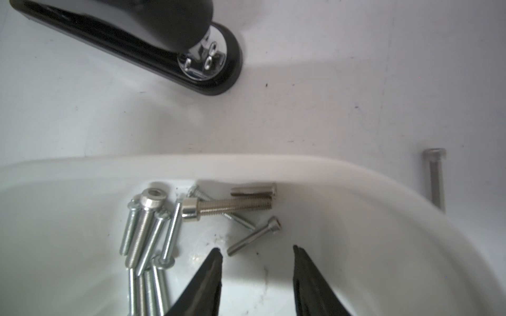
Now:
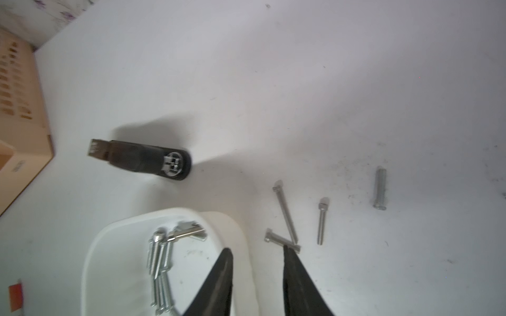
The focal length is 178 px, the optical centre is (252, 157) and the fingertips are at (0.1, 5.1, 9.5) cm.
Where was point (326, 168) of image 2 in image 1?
out of view
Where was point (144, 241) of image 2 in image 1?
[119, 203]
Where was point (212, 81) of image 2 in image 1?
out of view
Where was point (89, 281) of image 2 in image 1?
out of view
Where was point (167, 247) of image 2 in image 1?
[170, 225]
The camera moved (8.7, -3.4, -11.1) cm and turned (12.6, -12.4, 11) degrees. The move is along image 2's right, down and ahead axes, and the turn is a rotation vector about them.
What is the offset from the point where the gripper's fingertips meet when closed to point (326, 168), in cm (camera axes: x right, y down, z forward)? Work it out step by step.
Same point in image 1: out of view, so can't triangulate
Depth ≈ 17.1 cm
Right of the camera = (x − centre x) × depth / focal length = (326 − 252) × 17.1 / 178 = 7.1 cm
Down from the camera = (y − centre y) × depth / focal length = (168 − 157) × 17.1 / 178 = 1.1 cm
From the fingertips = (right, down, depth) − fingertips = (7.1, 1.1, 17.1) − (0.1, 5.1, 9.5) = (7.0, -4.0, 7.6) cm
Between the fingers? no
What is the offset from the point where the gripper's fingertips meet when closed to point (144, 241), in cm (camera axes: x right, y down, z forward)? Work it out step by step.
Same point in image 1: (119, 203)
Lens distortion: small
Corrected for the turn = (119, 203) rotated by (-12.6, 12.4, -11) degrees = (176, 260)
Disparity in x = 176 − 144 = 32 px
Pixels from centre = 176 − 252 = -76 px
Depth = (focal length × move right − pixels from centre × move ahead) / disparity = (178 × 8.7 − (-76) × (-11.1)) / 32 = (1548.6 − 843.6) / 32 = 705 / 32 = 22.0 cm
Right of the camera ≈ -13.4 cm
Down from the camera ≈ 9.8 cm
From the fingertips = (right, down, depth) − fingertips = (-13.4, 9.8, 22.0) − (0.1, 5.1, 9.5) = (-13.5, 4.7, 12.5) cm
Between the fingers? no
